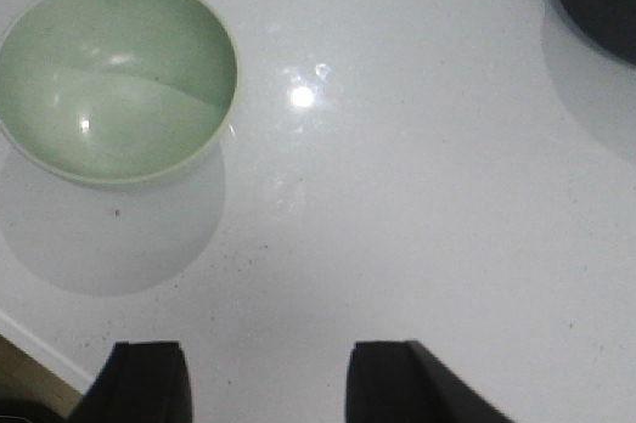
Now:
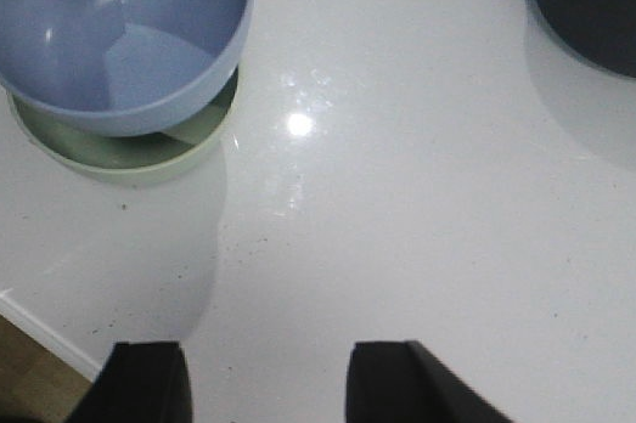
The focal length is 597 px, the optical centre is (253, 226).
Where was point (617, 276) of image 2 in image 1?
[633, 286]
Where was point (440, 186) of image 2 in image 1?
[450, 189]
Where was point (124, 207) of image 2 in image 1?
[117, 212]
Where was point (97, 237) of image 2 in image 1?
[89, 244]
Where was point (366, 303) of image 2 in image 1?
[370, 314]
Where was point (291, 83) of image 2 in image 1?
[293, 78]
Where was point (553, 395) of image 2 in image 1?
[564, 412]
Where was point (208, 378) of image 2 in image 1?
[205, 394]
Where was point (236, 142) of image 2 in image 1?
[235, 144]
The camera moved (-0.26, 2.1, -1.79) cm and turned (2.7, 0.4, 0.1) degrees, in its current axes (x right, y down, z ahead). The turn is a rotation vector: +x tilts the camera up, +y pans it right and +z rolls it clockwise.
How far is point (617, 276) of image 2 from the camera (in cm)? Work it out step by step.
In image 1: (633, 286)
Lens distortion: small
Corrected for the turn = (633, 286) rotated by (-2.7, -0.4, -0.1) degrees = (629, 314)
Shift in y = 314 - 276 = 38 px
Pixels from centre = 314 - 226 = 88 px
Depth = (focal length * move down - pixels from centre * move ahead) / shift = (597 * 2.1 - 88 * (-1.79)) / 38 = (1253.7 - (-157.52)) / 38 = 1411.22 / 38 = 37.1 cm
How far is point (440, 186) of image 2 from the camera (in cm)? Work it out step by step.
In image 1: (450, 189)
Lens distortion: small
Corrected for the turn = (450, 189) rotated by (-2.7, -0.4, -0.1) degrees = (445, 217)
Shift in y = 217 - 186 = 31 px
Pixels from centre = 217 - 226 = -9 px
Depth = (focal length * move down - pixels from centre * move ahead) / shift = (597 * 2.1 - (-9) * (-1.79)) / 31 = (1253.7 - 16.11) / 31 = 1237.59 / 31 = 39.9 cm
